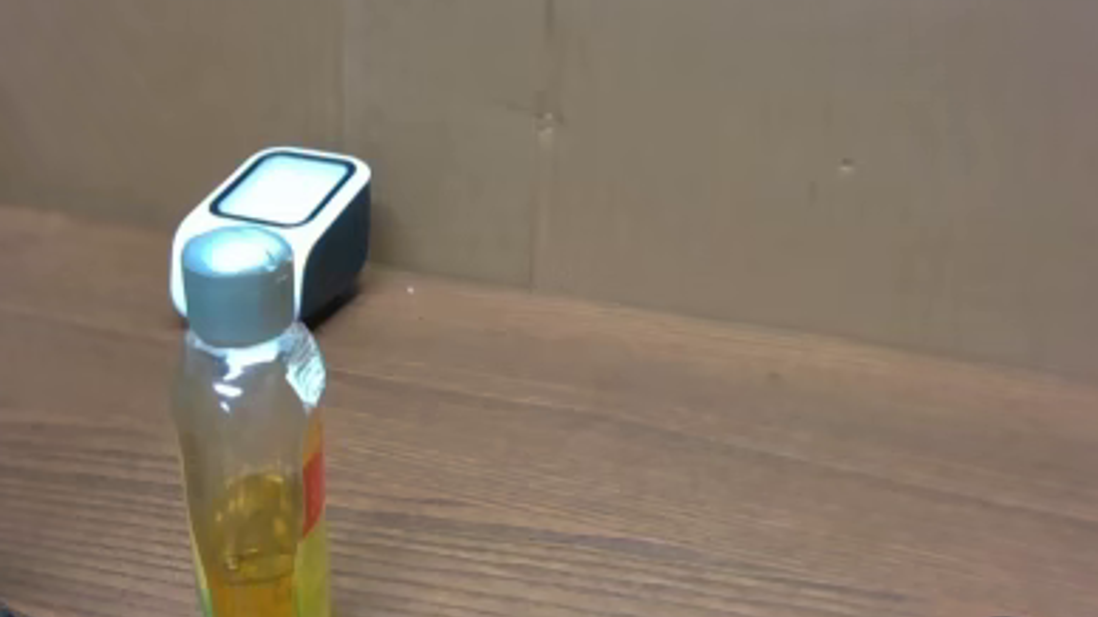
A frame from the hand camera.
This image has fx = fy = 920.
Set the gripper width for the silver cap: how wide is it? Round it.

0.03 m.

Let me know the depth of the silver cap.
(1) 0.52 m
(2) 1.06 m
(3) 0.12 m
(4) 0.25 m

(4)

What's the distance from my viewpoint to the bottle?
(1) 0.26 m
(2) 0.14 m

(1)

